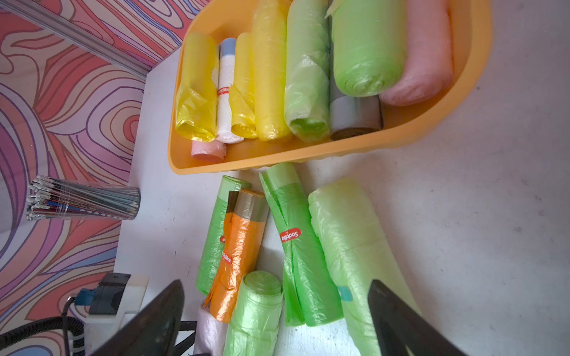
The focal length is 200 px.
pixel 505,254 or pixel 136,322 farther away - pixel 505,254
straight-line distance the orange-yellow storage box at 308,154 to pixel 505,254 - 15.2 centimeters
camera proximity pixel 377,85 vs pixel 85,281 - pixel 377,85
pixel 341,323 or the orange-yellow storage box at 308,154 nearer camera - the orange-yellow storage box at 308,154
